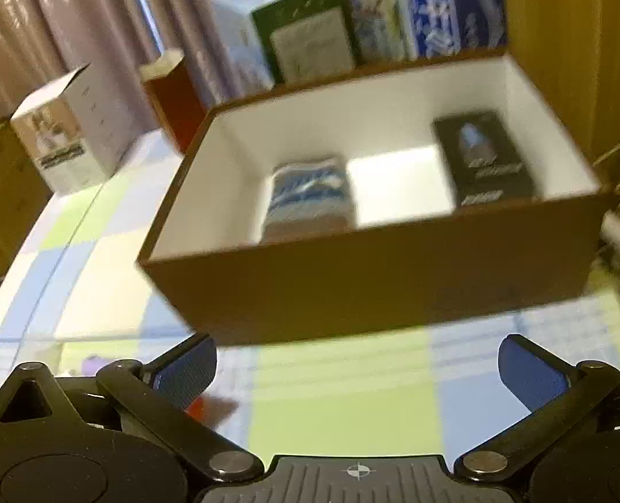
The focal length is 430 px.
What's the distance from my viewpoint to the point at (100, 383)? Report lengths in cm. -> 8.3 cm or so.
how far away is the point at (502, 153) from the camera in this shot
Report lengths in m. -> Its depth is about 0.383 m.
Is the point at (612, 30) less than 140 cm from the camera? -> yep
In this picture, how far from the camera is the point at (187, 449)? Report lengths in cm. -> Roughly 6.3 cm from the viewpoint.
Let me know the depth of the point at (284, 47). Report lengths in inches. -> 18.9 in, roughly.
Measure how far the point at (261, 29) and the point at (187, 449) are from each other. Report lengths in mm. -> approx 491 mm
